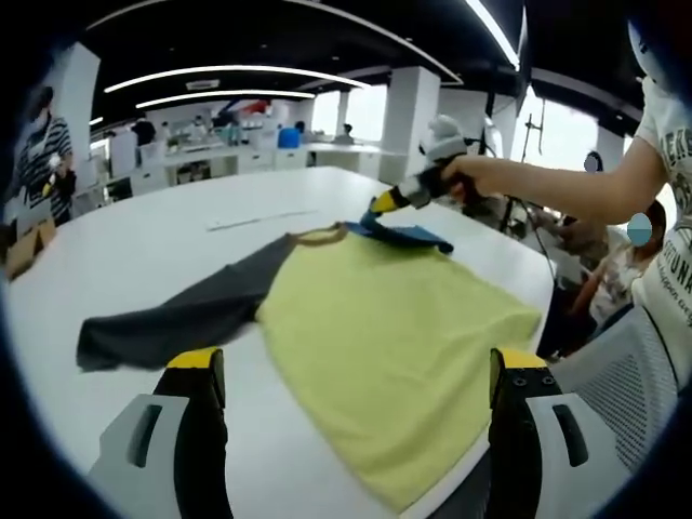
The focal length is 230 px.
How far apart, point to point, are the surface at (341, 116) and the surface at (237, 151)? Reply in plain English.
roughly 4.19 m
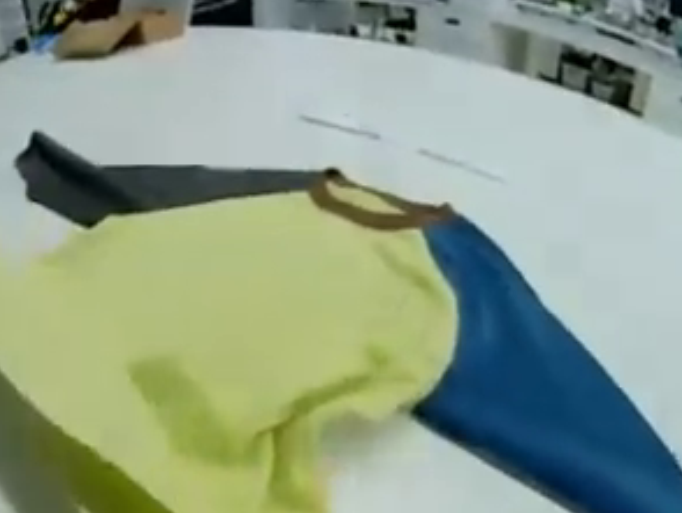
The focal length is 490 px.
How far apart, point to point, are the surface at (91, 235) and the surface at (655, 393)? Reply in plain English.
roughly 0.47 m
